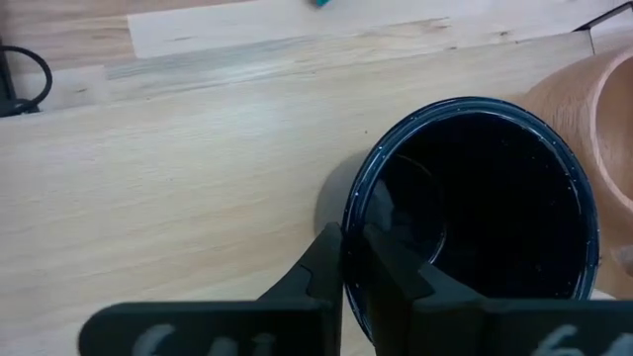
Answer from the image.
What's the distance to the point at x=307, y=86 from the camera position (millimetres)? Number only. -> 197
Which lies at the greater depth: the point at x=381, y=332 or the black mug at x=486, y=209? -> black mug at x=486, y=209
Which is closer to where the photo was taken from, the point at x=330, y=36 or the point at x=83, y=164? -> point at x=83, y=164
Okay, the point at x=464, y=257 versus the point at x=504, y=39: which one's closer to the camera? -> point at x=464, y=257
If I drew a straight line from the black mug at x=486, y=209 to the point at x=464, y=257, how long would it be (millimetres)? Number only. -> 26
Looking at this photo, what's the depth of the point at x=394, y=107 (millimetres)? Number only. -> 210
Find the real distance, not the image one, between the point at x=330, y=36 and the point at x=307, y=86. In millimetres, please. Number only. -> 193
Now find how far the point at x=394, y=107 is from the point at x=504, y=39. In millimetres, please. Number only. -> 314
